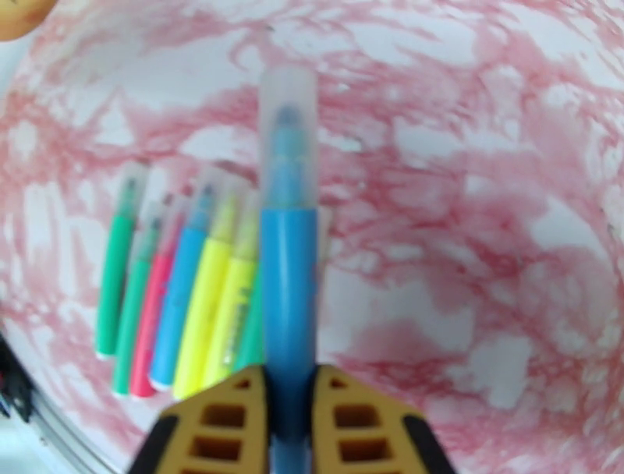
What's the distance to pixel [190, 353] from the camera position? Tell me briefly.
The photo places pixel [190, 353] at a depth of 158 millimeters.

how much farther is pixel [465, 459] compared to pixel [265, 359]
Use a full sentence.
The distance from the camera to pixel [465, 459] minus the distance to pixel [265, 359] comes out to 43 millimeters.

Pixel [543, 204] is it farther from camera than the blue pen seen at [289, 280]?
yes

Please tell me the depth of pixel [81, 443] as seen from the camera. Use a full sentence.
In this image, the depth of pixel [81, 443] is roughly 185 millimeters.

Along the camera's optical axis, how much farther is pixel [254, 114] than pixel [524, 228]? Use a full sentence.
The depth offset of pixel [254, 114] relative to pixel [524, 228] is 46 millimeters.

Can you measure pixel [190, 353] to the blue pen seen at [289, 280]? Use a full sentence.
The real-world distance between pixel [190, 353] and the blue pen seen at [289, 280] is approximately 112 millimeters.

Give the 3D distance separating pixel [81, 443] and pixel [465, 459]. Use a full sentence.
The real-world distance between pixel [81, 443] and pixel [465, 459] is approximately 299 millimeters.

